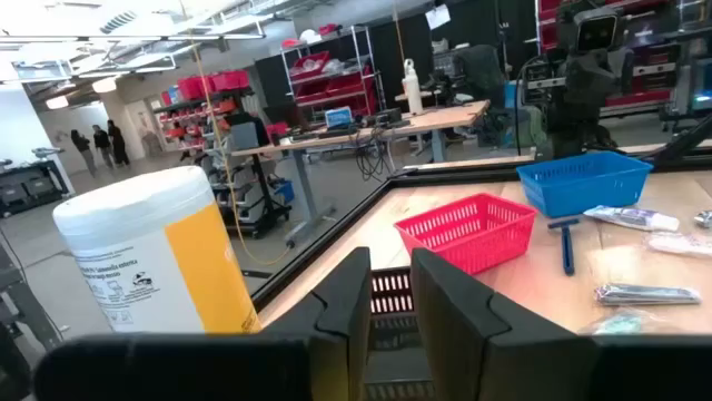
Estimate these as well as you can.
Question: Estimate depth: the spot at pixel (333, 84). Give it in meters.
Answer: 4.546 meters

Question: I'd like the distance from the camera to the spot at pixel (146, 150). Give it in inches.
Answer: 173.9 inches

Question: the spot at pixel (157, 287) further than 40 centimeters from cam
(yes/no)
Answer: no

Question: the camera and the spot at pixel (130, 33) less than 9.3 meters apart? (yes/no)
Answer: yes

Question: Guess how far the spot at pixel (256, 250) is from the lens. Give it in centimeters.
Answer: 285.6 centimeters

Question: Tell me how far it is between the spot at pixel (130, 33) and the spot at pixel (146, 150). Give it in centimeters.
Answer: 137.3 centimeters

